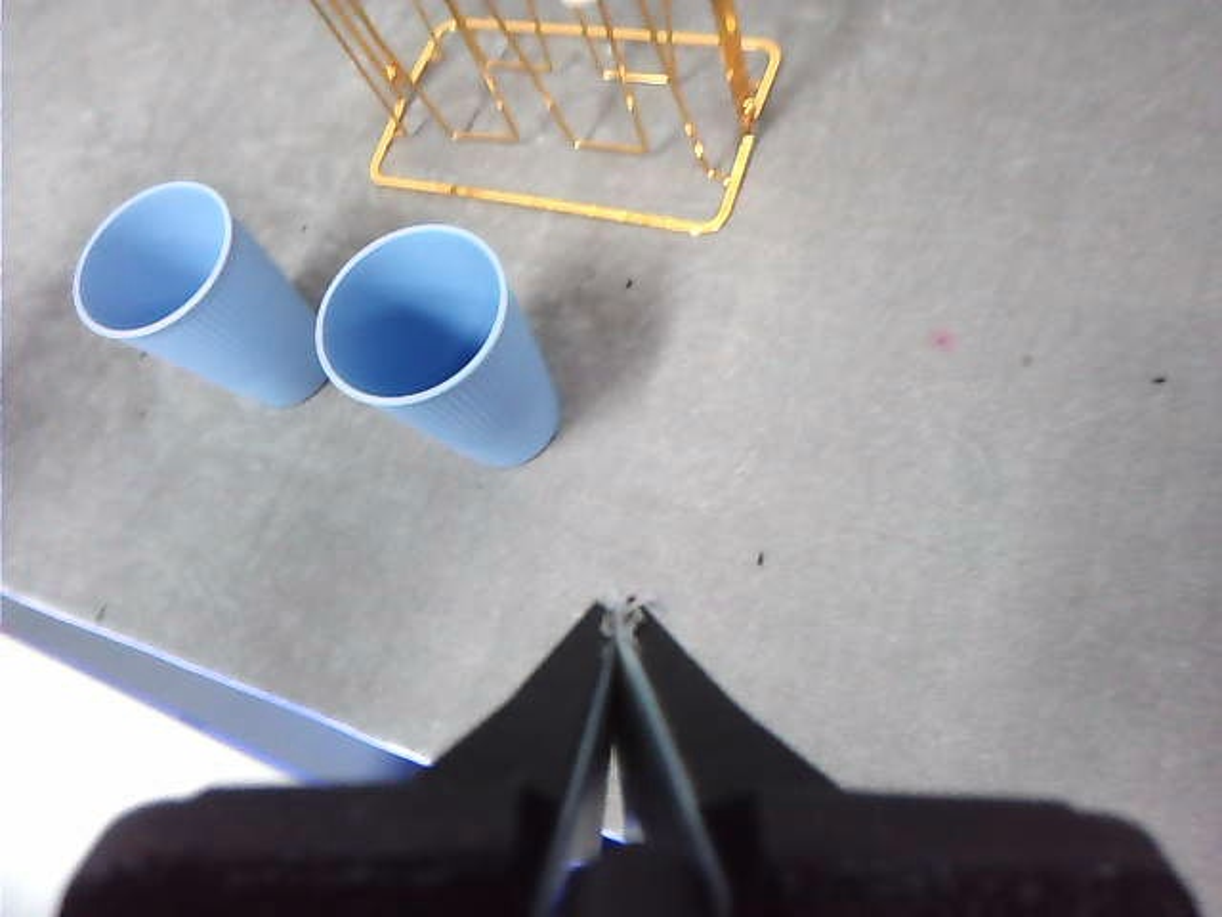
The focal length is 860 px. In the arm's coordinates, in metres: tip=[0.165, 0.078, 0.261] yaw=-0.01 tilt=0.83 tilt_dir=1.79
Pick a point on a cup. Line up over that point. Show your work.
Cup: pixel (176, 281)
Spot straight below the gripper: (771, 788)
Offset right in the image ≈ -0.286 m
Offset up in the image ≈ 0.241 m
Image right, in the arm's axes = (cos(yaw), sin(yaw)) = (cos(-0.01), sin(-0.01)) = (1.000, -0.010)
Image up, in the arm's axes = (-sin(yaw), cos(yaw)) = (0.010, 1.000)
Move = offset right × image right + offset up × image up = -0.286 × (1.000, -0.010) + 0.241 × (0.010, 1.000) = (-0.284, 0.244) m
Target = tip + move = (0.165, 0.078) + (-0.284, 0.244) = (-0.119, 0.322) m
Length of the move = √((-0.284)² + 0.244²) = 0.374 m
Already lined up (within 0.02 m)? 0.374 ≥ 0.02, so no
